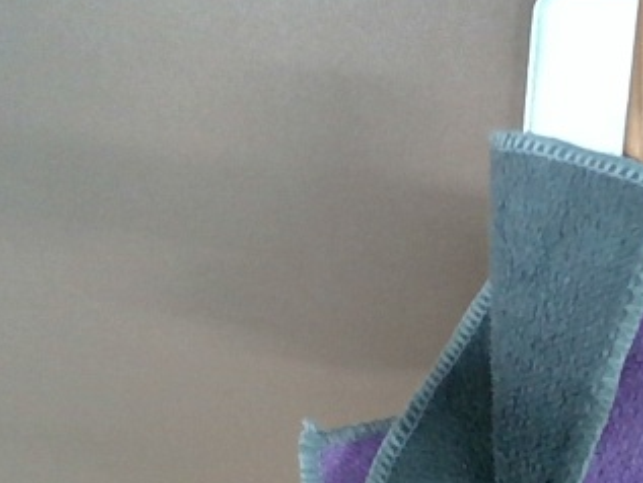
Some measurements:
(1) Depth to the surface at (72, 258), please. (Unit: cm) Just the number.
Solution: 39.3
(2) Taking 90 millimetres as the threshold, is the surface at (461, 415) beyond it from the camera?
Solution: Yes.
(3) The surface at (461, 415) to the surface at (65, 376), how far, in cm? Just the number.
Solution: 26.5
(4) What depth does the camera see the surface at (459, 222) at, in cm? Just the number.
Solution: 33.3
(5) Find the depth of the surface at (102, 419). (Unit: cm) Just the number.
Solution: 41.7
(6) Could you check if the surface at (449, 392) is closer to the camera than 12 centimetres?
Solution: No.
